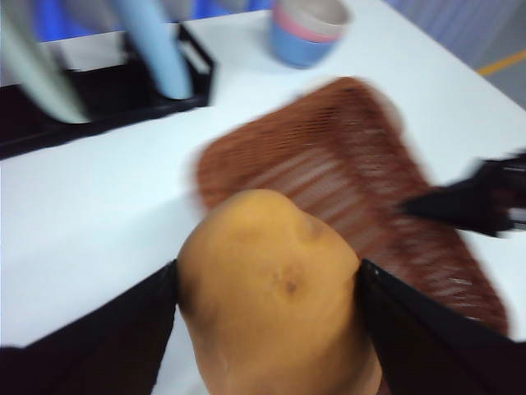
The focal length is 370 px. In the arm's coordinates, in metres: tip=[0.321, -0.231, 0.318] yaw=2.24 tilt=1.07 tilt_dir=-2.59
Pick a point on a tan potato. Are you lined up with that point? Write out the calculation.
Tan potato: at (274, 304)
Where the gripper would land, going straight down: (268, 273)
Gap right in the picture ≈ -0.003 m
Gap up in the picture ≈ -0.021 m
Picture right, in the arm's axes = (cos(yaw), sin(yaw)) = (cos(2.24), sin(2.24)) = (-0.620, 0.784)
Picture up, in the arm's axes = (-sin(yaw), cos(yaw)) = (-0.784, -0.620)
Move = gap right · picture right + gap up · picture up = -0.003 · (-0.620, 0.784) + (-0.021) · (-0.784, -0.620) = (0.018, 0.011) m
Target = tip + move = (0.321, -0.231) + (0.018, 0.011) = (0.339, -0.220) m
Length of the move = √(0.018² + 0.011²) = 0.021 m
Lined up (within 0.02 m)? 0.021 ≥ 0.02, so no
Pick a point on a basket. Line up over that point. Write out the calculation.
Basket: at (353, 206)
Where the gripper would land, going straight down: (268, 273)
Gap right in the picture ≈ 0.139 m
Gap up in the picture ≈ 0.202 m
Picture right, in the arm's axes = (cos(yaw), sin(yaw)) = (cos(2.24), sin(2.24)) = (-0.620, 0.784)
Picture up, in the arm's axes = (-sin(yaw), cos(yaw)) = (-0.784, -0.620)
Move = gap right · picture right + gap up · picture up = 0.139 · (-0.620, 0.784) + 0.202 · (-0.784, -0.620) = (-0.245, -0.016) m
Target = tip + move = (0.321, -0.231) + (-0.245, -0.016) = (0.076, -0.247) m
Length of the move = √((-0.245)² + (-0.016)²) = 0.246 m
Lined up before moving (within 0.02 m)? 0.246 ≥ 0.02, so no
